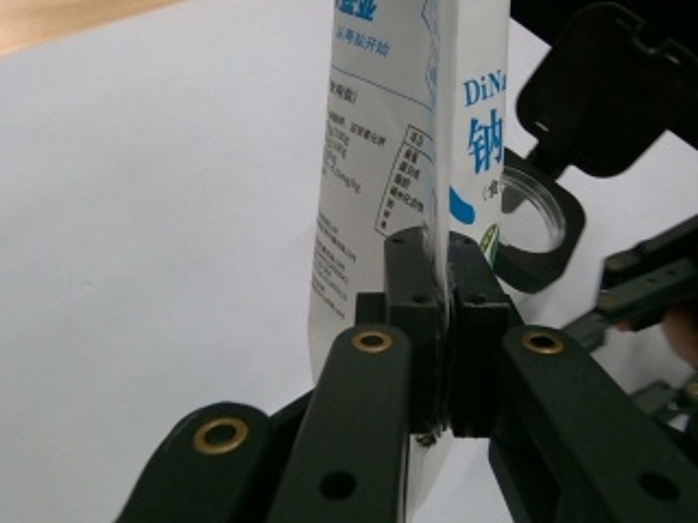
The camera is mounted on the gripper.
Along the camera's optical axis, how much farther is the point at (282, 223) than the point at (101, 253), in centimetres?
Answer: 4.1 centimeters
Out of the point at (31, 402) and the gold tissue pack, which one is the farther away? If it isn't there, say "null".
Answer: null
Locate the pouch with one point. If it isn't there, say "null".
Answer: (398, 131)
